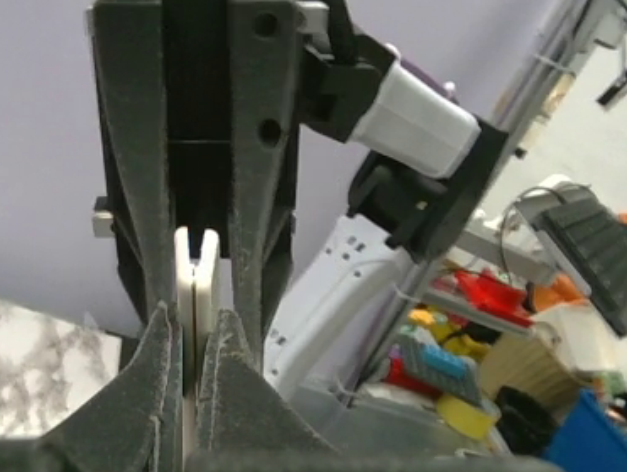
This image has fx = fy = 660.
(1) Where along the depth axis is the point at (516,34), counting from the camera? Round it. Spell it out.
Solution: seventy-eight centimetres
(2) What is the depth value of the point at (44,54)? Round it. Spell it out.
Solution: seventy-one centimetres
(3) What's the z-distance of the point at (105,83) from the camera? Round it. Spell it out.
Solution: twenty centimetres
